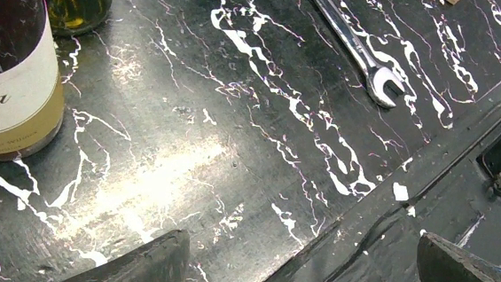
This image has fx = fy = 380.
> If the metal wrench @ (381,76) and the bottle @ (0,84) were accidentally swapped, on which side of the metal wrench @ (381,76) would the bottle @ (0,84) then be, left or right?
right
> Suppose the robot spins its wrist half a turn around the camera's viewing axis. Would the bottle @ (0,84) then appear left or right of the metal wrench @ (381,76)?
right
